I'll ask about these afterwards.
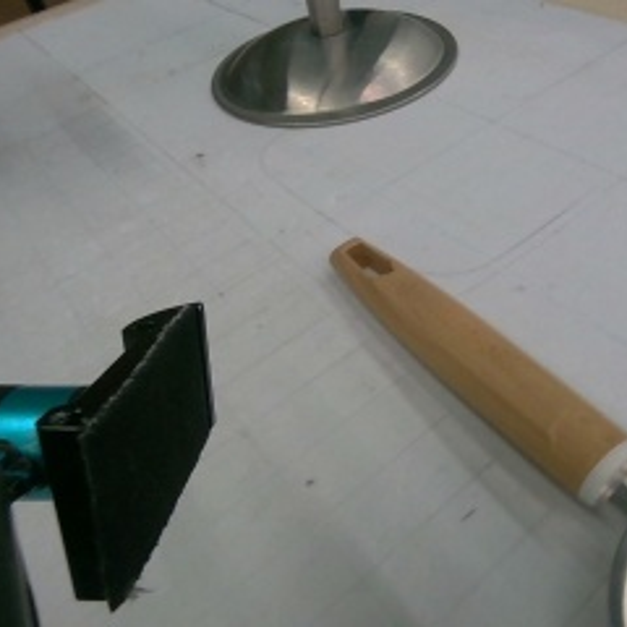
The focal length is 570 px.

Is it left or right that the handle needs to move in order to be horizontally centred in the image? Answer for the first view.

left

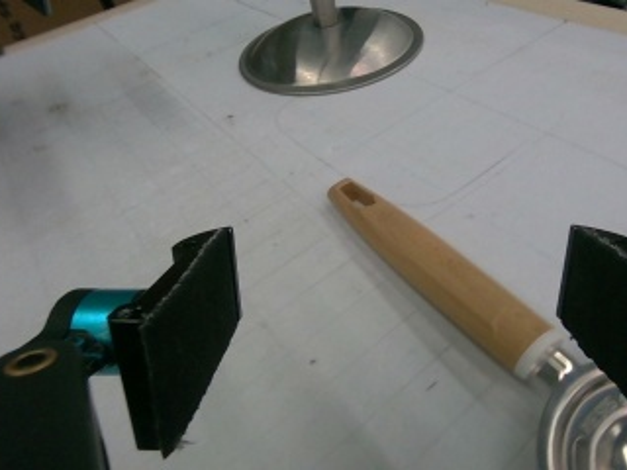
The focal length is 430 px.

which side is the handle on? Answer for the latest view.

right

